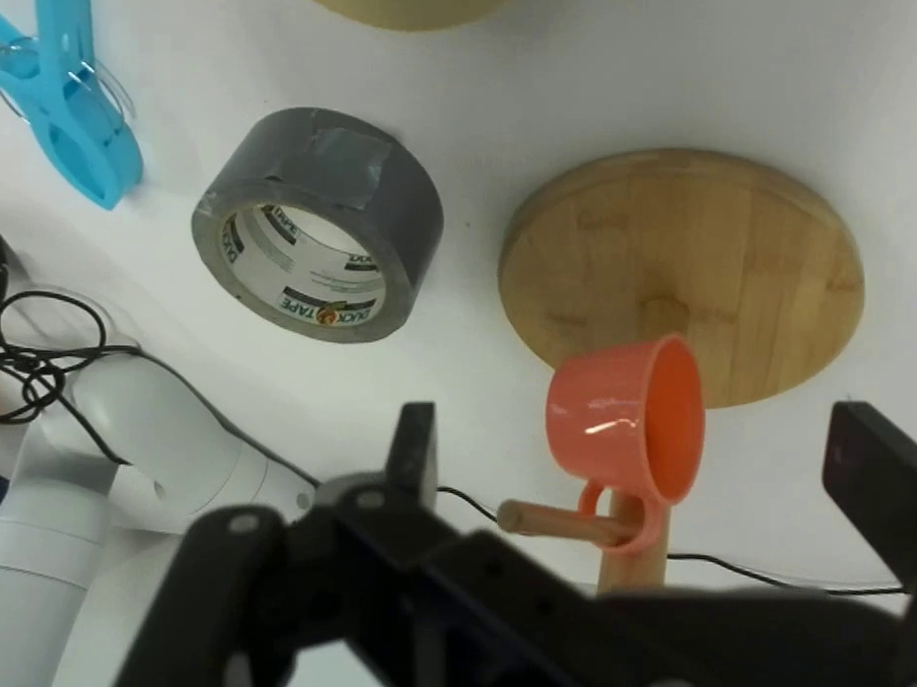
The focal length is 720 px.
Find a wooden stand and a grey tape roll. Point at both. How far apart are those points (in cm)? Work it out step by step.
Wooden stand: pixel (741, 274), depth ≈ 29.4 cm
Grey tape roll: pixel (357, 175), depth ≈ 28.0 cm
Gap in the image plane ≈ 15.8 cm
Depth gap = 29.4 - 28.0 = 1.4 cm
Straight-line distance = √(gap in the image plane² + depth gap²) = √(15.8² + 1.4²) = 15.9 cm
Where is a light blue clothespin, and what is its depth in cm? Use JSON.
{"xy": [52, 91], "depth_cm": 30.5}
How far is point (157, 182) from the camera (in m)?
0.37
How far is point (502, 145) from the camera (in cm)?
29.8
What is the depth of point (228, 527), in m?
0.10
